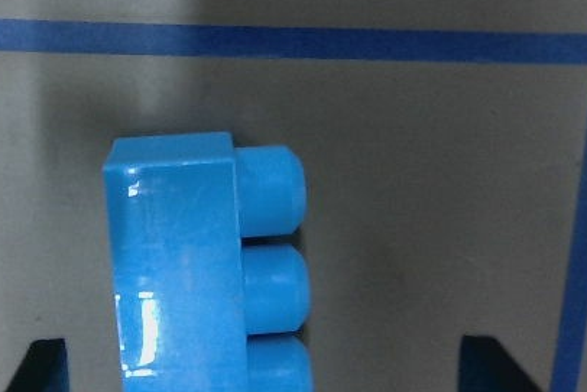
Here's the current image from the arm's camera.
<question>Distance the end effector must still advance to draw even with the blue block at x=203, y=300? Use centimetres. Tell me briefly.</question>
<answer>Still 3.2 centimetres.</answer>
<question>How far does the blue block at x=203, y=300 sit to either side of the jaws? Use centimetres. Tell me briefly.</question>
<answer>That's 1.6 centimetres to the left.</answer>
